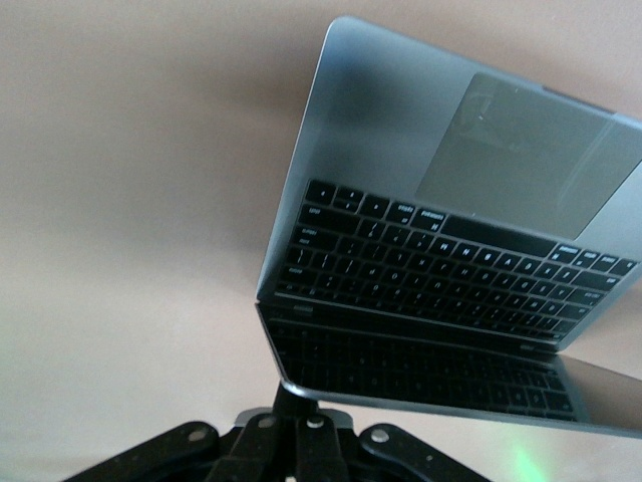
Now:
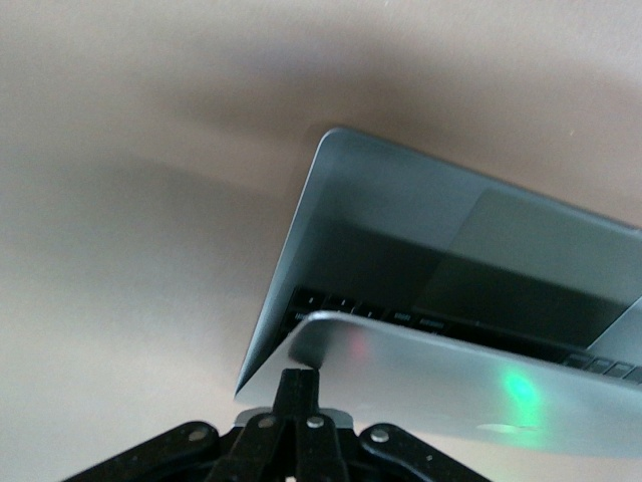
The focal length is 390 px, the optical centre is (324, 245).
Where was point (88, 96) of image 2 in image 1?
out of view
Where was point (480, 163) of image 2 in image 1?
[471, 48]
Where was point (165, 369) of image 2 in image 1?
[192, 272]
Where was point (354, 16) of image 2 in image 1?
out of view
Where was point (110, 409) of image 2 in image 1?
[144, 317]
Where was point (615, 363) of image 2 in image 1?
[601, 255]
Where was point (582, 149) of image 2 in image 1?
[562, 30]
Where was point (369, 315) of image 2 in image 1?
[375, 209]
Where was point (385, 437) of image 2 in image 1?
on the gripper
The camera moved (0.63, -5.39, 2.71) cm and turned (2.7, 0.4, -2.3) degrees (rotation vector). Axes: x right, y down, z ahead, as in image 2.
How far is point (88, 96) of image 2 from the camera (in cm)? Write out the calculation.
Same point in image 1: out of view, so can't triangulate
Depth by eye ≈ 16.2 cm
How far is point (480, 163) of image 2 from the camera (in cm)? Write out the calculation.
Same point in image 1: (471, 48)
Lens distortion: small
Without the rotation = (471, 48) rotated by (-2.7, -0.4, 2.3) degrees = (472, 77)
Parallax in y = 77 − 163 = -86 px
Pixels from centre = 77 − 245 = -168 px
Depth = (focal length × move down − pixels from centre × move ahead) ÷ parallax = (390 × (-5.39) − (-168) × 2.71) ÷ (-86) = (-2102.1 − (-455.28)) ÷ (-86) = -1646.82 ÷ (-86) = 19.1 cm
